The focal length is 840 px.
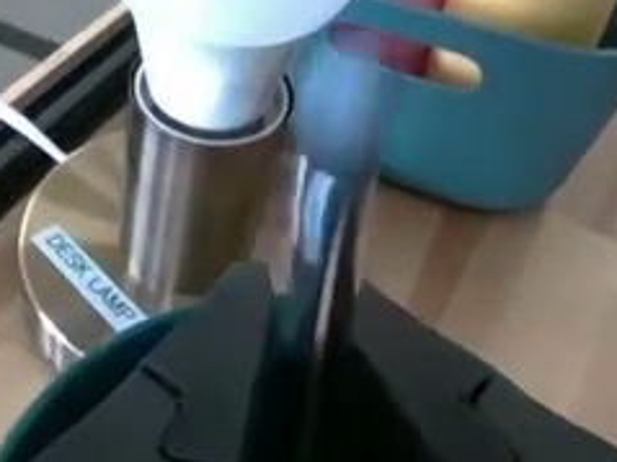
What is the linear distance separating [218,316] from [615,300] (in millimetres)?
218

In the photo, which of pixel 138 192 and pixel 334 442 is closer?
pixel 334 442

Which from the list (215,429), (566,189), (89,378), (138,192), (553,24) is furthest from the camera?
(566,189)

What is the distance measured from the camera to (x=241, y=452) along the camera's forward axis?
64 millimetres

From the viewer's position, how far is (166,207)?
20.3 cm

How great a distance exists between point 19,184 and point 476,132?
5.94 inches

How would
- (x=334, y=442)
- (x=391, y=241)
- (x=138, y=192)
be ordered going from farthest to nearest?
1. (x=391, y=241)
2. (x=138, y=192)
3. (x=334, y=442)

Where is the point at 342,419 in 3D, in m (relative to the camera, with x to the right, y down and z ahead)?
(0.003, 0.019, 0.089)

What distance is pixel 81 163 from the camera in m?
0.256

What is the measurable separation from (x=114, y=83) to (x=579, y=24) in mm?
167

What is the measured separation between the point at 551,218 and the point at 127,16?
18.4 centimetres

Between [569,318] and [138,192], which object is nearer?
[138,192]

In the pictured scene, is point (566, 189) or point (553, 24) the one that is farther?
point (566, 189)

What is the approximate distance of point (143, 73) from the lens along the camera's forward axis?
0.189m

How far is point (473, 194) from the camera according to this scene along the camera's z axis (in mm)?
288

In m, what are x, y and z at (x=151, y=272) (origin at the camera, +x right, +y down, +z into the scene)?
(-0.042, 0.011, 0.221)

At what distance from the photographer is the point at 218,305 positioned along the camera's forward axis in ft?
0.301

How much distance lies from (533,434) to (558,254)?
0.764 ft

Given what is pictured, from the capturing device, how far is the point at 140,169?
20.0 centimetres

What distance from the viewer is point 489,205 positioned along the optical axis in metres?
0.292

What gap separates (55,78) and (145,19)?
0.486 ft

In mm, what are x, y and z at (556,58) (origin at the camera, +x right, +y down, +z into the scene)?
(69, -49, 240)

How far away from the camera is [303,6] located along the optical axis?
163 millimetres
